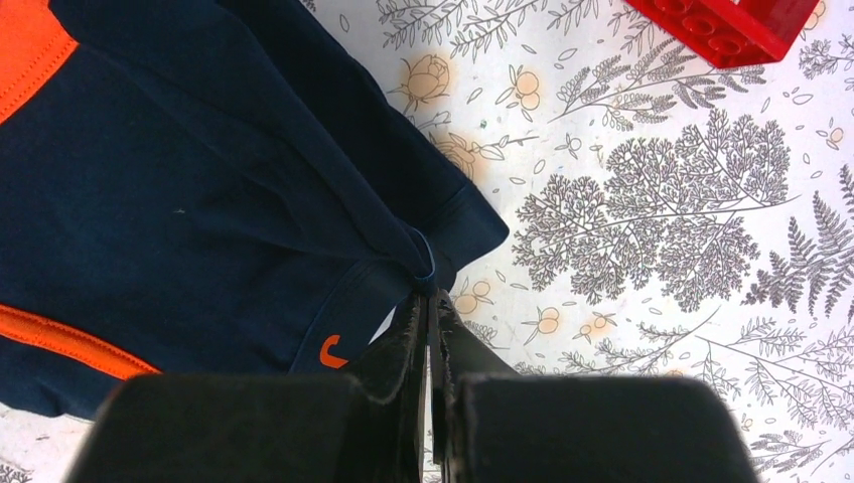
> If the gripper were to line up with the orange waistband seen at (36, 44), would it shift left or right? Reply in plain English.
Left, I think.
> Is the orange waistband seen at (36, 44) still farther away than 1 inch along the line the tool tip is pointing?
yes
